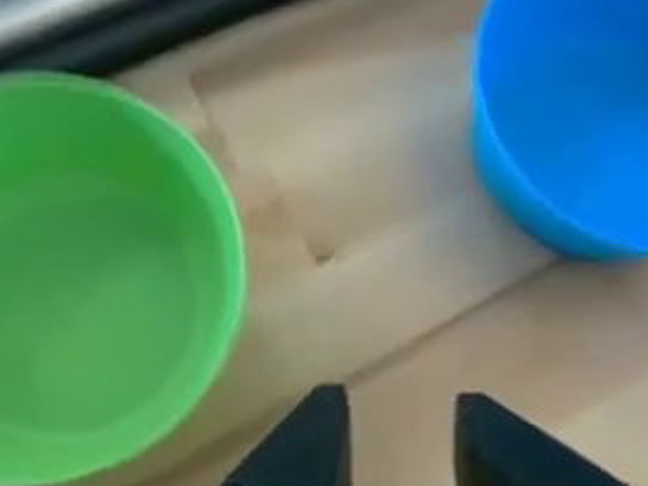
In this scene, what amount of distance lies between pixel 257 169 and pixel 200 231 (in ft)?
0.113

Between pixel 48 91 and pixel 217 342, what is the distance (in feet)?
0.298

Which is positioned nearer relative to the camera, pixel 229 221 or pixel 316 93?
pixel 229 221

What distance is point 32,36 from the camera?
0.272 meters

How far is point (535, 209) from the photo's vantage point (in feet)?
0.811

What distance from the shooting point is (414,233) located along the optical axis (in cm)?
27.5

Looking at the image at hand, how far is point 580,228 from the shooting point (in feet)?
0.772

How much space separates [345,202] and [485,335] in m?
0.068

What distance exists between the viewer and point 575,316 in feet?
0.887

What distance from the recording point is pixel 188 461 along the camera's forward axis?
0.245 metres

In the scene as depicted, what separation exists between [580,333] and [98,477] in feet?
0.558

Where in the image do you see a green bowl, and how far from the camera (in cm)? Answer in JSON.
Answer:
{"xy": [24, 276], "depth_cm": 25.8}

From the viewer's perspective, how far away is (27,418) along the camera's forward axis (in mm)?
244

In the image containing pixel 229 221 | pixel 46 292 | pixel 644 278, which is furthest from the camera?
pixel 644 278

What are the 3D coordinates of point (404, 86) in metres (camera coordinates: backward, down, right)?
(-0.291, -0.058, 0.030)

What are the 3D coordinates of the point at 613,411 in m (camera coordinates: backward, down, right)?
(-0.261, 0.059, 0.101)

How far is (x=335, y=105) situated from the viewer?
28.7 centimetres

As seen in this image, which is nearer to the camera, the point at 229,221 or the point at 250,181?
the point at 229,221
